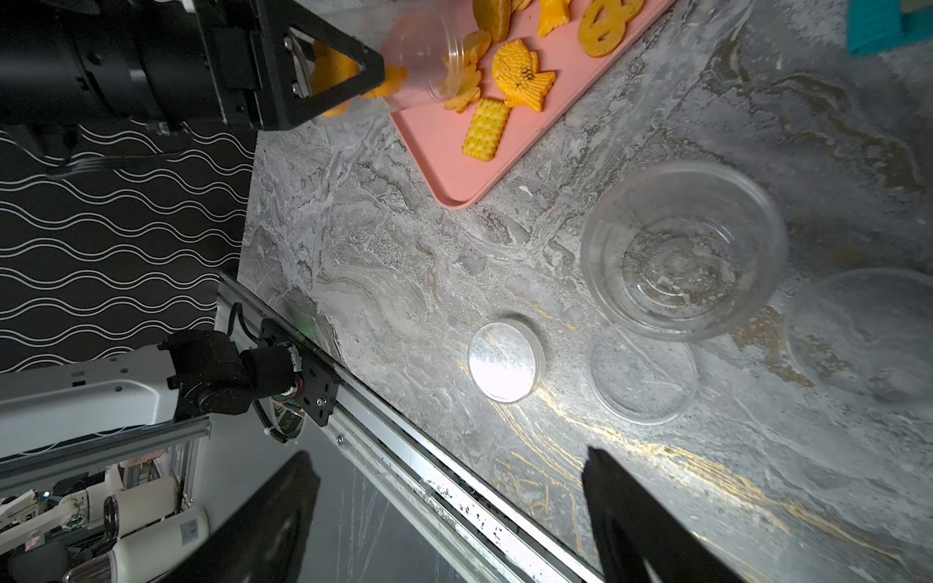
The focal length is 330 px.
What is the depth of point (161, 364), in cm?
33.7
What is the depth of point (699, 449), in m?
0.206
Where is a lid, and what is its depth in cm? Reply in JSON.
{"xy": [643, 371], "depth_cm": 22.5}
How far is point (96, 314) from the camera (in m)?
0.526
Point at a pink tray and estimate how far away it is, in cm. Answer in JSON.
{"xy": [432, 128], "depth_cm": 33.2}
